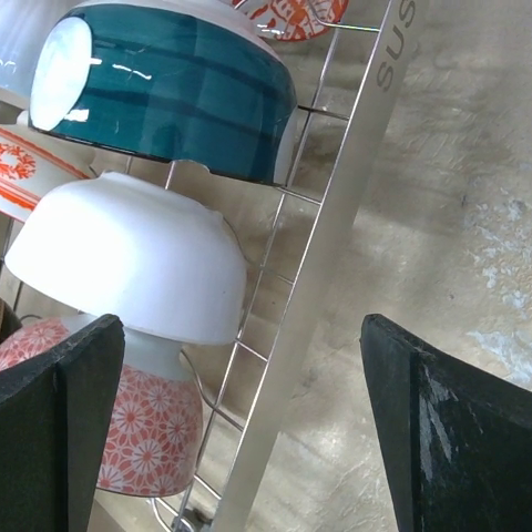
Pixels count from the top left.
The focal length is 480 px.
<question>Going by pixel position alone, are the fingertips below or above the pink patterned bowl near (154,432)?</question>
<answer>above</answer>
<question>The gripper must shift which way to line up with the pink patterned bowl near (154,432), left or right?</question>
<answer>left</answer>
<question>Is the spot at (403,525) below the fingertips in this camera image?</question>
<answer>yes</answer>
